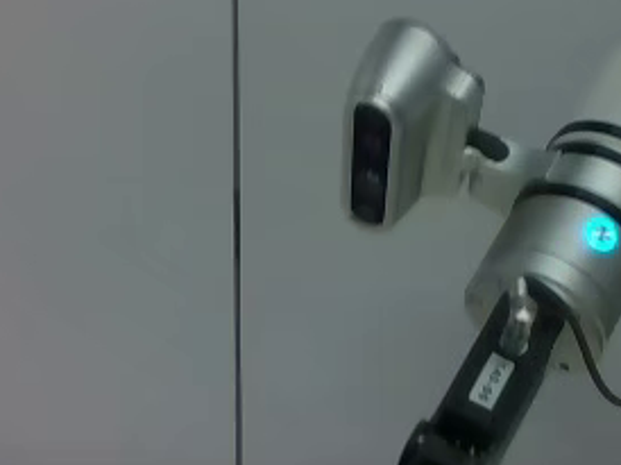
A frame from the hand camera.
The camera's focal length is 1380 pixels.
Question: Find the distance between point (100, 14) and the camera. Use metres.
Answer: Roughly 0.81 metres.

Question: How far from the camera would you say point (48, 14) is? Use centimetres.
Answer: About 82 centimetres.

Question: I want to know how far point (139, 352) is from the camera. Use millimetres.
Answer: 850 millimetres, roughly.

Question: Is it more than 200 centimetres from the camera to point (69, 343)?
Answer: no

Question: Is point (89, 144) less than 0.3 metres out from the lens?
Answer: no

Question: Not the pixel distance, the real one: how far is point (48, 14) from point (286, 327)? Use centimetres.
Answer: They're about 23 centimetres apart.

